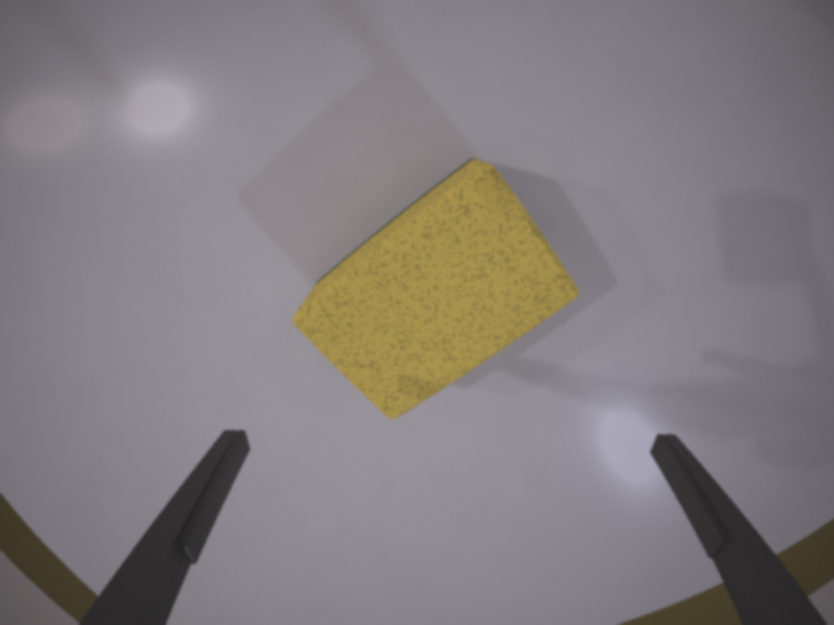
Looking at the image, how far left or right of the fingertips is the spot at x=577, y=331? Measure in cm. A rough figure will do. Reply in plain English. The arm's lateral step to align the jaws with the spot at x=577, y=331 is 6 cm right.
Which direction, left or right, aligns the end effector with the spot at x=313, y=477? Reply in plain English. Compared with the jaws, the spot at x=313, y=477 is off to the left.
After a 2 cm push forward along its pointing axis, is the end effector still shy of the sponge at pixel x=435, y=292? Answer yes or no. Yes
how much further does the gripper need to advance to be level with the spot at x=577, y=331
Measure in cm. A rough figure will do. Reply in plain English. Along the tool axis, the spot at x=577, y=331 sits beyond the tool tip by 9 cm.
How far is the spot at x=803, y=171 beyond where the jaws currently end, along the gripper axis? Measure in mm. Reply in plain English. Only counting the approach direction, the spot at x=803, y=171 is forward of the fingertip plane by 90 mm.
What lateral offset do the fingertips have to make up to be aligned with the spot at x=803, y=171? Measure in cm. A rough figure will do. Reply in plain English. Taken left-right from the claw, the spot at x=803, y=171 is located 19 cm right.
